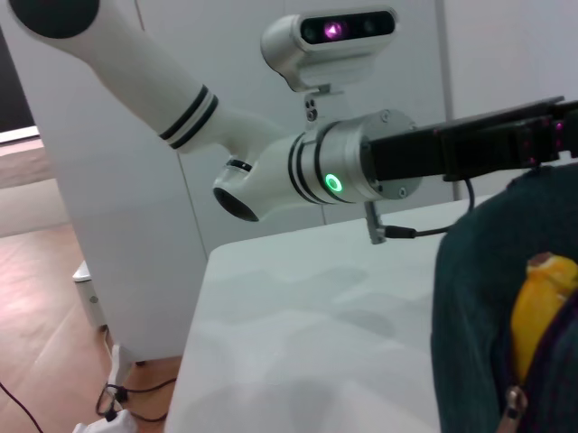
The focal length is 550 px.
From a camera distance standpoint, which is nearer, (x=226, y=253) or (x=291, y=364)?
(x=291, y=364)

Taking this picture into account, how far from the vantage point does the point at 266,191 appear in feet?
1.43

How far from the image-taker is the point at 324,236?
0.73 m

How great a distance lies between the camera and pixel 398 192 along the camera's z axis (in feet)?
1.17

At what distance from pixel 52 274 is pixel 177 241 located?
1379mm

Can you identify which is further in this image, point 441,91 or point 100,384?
point 100,384

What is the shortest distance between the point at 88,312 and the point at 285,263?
1579 mm

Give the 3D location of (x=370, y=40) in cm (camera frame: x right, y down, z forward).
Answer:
(4.7, -11.2, 34.4)

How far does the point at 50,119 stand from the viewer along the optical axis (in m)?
1.50

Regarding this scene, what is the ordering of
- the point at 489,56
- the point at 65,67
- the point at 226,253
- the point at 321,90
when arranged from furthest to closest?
1. the point at 65,67
2. the point at 489,56
3. the point at 226,253
4. the point at 321,90

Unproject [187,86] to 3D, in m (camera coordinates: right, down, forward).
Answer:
(-0.086, -0.106, 0.439)

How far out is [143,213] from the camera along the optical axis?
1.60 m

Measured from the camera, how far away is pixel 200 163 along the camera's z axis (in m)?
1.53

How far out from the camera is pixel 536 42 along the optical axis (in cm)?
91.0

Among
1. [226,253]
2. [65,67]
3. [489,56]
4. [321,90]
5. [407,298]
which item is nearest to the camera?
[321,90]

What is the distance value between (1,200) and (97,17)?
374.0 cm

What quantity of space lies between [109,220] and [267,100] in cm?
63.5

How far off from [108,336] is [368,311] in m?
1.74

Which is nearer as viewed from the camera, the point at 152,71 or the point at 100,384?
the point at 152,71

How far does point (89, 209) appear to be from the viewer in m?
1.60

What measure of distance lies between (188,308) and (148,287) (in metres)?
0.14

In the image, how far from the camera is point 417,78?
50.62 inches

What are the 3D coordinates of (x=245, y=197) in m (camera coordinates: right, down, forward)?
(-0.041, -0.018, 0.452)
